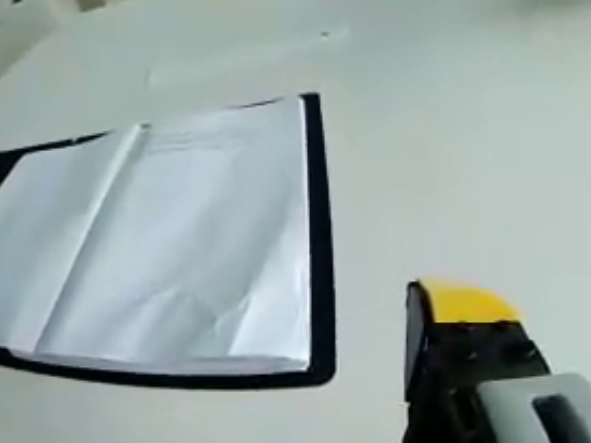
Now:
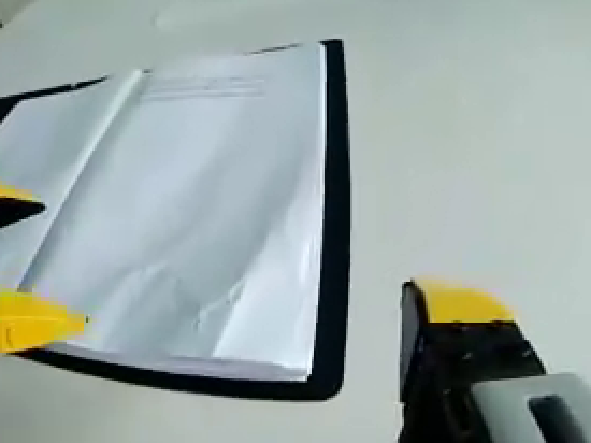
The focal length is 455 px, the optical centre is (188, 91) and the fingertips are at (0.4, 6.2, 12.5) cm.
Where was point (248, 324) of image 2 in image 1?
[256, 328]
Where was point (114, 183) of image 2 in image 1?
[127, 227]
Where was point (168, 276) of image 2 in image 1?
[185, 296]
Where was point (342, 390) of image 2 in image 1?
[336, 376]
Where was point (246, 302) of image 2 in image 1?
[253, 311]
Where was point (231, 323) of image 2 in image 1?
[242, 328]
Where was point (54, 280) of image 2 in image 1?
[83, 310]
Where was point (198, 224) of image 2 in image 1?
[206, 255]
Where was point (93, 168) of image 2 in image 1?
[105, 215]
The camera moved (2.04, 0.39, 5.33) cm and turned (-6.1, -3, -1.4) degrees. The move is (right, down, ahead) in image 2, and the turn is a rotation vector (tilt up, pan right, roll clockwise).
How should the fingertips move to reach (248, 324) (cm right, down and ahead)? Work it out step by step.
In image 1: (256, 328)
Lens distortion: too large to triangulate
Depth by eye ≈ 18.8 cm
Right of the camera ≈ 2.8 cm
Down from the camera ≈ 10.7 cm
From the fingertips = (right, down, depth) - fingertips = (2.8, 10.7, 18.8) - (0.4, 6.2, 12.5) = (2.4, 4.5, 6.3) cm
If I closed now, would that point be between the fingertips? no
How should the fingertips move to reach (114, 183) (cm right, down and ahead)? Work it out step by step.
In image 1: (127, 227)
Lens distortion: small
Without the rotation = (127, 227) rotated by (6.1, 3, 1.4) degrees = (150, 174)
Shift in x = 150 - 114 = 36 px
Pixels from centre = 150 - 188 = -38 px
Depth = (focal length × move right - pixels from centre × move ahead) / shift = (455 × 2.04 - (-38) × 5.33) / 36 = (928.2 - (-202.54)) / 36 = 1130.74 / 36 = 31.4 cm
Right of the camera ≈ -5.2 cm
Down from the camera ≈ 6.5 cm
From the fingertips = (right, down, depth) - fingertips = (-5.2, 6.5, 31.4) - (0.4, 6.2, 12.5) = (-5.6, 0.3, 18.9) cm
If I closed now, would that point be between the fingertips? no
